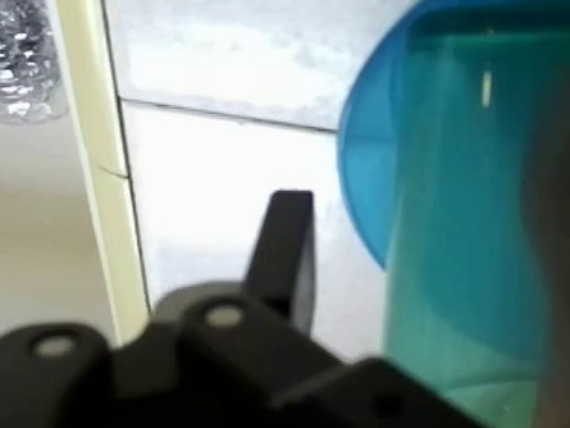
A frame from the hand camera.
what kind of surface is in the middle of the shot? White tiles with dark seams
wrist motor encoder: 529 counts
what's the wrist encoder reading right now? The wrist motor encoder reads 529 counts.
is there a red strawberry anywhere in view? No
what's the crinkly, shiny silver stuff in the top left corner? Looks like crumpled foil or clear plastic
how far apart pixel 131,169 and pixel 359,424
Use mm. 189
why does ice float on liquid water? Ice is less dense than liquid water because its molecules spread out as it freezes.
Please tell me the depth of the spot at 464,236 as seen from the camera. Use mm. 160
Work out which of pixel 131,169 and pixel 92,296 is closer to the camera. pixel 131,169
